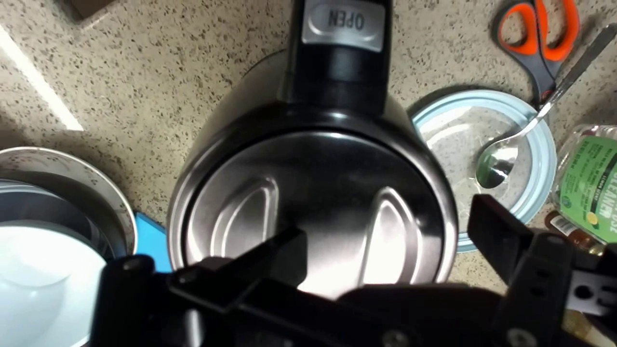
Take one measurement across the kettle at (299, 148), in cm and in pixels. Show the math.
Physical size ~ 9.6 cm
Edge pixels: (192, 148), (427, 148)
Apparent size = 427 - 192 = 235 px
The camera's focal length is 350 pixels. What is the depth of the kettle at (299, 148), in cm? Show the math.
Distance = focal length * physical size / apparent size = 350 * 9.6 / 235 = 14.3 cm
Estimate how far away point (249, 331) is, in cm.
8.7
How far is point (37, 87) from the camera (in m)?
0.35
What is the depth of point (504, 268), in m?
0.13
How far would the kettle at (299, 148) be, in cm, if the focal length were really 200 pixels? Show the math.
Distance = focal length * physical size / apparent size = 200 * 9.6 / 235 = 8.2 cm
